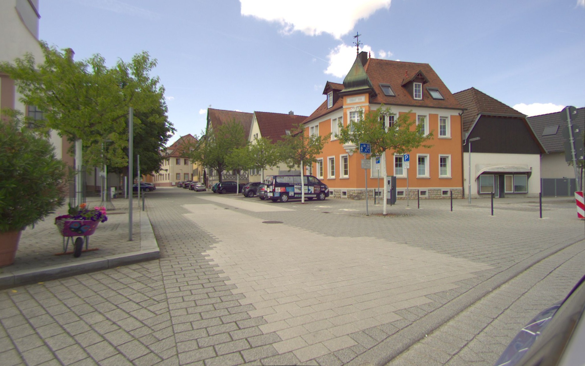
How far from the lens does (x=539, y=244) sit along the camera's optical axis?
704 cm

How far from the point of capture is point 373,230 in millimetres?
8997

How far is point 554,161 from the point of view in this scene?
106 feet

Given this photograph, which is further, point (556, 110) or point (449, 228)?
point (556, 110)

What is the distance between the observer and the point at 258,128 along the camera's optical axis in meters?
45.4

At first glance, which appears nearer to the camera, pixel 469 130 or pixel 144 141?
pixel 469 130

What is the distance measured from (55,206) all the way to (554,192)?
38.4 metres

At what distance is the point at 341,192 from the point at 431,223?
49.9ft

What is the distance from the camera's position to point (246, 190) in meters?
30.1

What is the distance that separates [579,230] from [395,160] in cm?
1625

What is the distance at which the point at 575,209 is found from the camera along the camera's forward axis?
14403mm

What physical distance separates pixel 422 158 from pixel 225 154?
24257mm

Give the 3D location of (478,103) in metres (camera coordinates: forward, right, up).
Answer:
(27.69, 17.36, 6.68)

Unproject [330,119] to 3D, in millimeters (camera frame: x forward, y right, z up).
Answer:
(27485, 3787, 5289)

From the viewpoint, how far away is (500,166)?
86.7 ft

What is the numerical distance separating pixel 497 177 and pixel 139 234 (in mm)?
29790

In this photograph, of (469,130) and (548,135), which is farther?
(548,135)

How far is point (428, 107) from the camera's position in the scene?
25.4 meters

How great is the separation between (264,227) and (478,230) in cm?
644

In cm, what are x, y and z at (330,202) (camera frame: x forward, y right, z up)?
(2067, 286, -155)

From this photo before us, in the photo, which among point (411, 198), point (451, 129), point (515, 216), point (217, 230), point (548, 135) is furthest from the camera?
point (548, 135)

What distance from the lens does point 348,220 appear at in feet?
38.2

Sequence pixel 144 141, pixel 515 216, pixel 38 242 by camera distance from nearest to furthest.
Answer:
pixel 38 242, pixel 515 216, pixel 144 141
